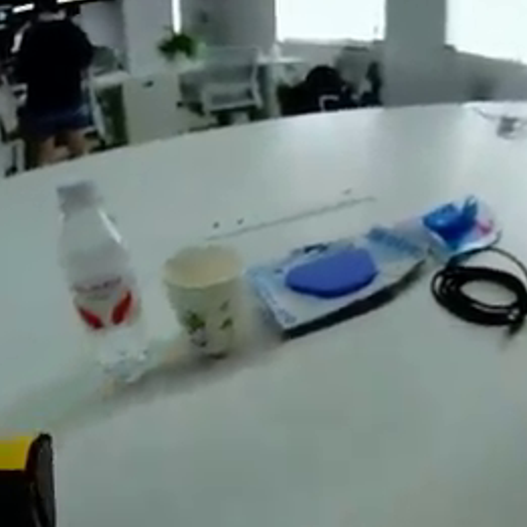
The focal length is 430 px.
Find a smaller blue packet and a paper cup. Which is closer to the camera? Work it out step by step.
Smaller blue packet: pixel (459, 225), depth ≈ 54.5 cm
Paper cup: pixel (204, 293), depth ≈ 33.0 cm
Compare the depths: 33.0 < 54.5
Closer: paper cup
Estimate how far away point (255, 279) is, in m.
0.444
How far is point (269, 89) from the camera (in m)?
3.193
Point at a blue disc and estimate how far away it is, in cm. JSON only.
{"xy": [332, 275], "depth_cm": 46.1}
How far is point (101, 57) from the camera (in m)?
4.412
